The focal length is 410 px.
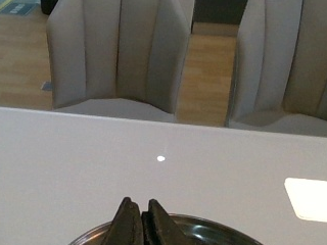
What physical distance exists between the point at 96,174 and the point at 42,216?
130 mm

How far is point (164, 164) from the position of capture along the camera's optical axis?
719 millimetres

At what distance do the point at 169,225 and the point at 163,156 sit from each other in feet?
2.145

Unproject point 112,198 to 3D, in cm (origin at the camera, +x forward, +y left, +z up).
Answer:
(62.9, 8.1, -11.8)

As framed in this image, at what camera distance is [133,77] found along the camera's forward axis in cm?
145.6

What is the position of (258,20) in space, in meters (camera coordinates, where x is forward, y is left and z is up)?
(1.303, -0.287, 0.314)

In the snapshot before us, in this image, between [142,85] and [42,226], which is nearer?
[42,226]

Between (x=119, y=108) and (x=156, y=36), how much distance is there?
284 millimetres

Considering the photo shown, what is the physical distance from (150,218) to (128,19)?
132.2 cm

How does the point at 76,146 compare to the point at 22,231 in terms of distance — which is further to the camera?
the point at 76,146

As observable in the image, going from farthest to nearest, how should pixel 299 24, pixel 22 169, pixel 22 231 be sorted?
pixel 299 24
pixel 22 169
pixel 22 231

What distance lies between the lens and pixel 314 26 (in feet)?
4.430

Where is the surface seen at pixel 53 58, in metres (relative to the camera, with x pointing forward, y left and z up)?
(1.350, 0.372, 0.217)

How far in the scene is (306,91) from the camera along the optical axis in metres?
1.451

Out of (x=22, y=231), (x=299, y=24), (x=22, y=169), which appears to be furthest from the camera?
(x=299, y=24)

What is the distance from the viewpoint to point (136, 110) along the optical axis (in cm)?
143.9

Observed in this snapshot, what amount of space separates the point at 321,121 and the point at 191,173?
914mm

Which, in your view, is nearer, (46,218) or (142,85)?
(46,218)

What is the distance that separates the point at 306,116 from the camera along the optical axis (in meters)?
1.500

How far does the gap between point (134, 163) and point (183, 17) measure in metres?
0.716

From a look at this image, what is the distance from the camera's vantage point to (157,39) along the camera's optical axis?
1347 millimetres

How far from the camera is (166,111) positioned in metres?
1.446

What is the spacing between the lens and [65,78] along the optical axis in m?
1.389
